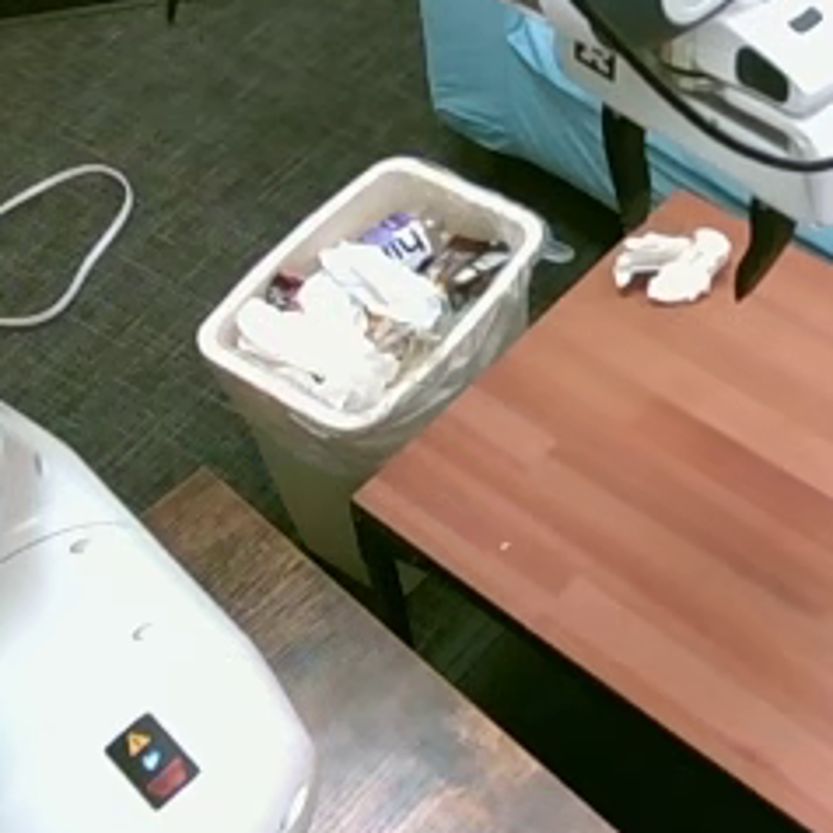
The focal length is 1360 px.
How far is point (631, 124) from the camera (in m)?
0.790
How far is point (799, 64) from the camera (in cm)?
64.4
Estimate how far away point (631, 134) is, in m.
0.796
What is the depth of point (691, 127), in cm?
73.9
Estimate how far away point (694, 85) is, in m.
0.723
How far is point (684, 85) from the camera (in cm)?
72.7
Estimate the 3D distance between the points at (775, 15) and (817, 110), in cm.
5.0
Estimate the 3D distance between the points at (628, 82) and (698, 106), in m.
0.052
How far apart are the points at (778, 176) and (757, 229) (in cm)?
5.5
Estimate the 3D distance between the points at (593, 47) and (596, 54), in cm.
0.4
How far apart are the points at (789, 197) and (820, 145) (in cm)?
5.2
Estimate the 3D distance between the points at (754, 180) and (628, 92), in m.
0.092
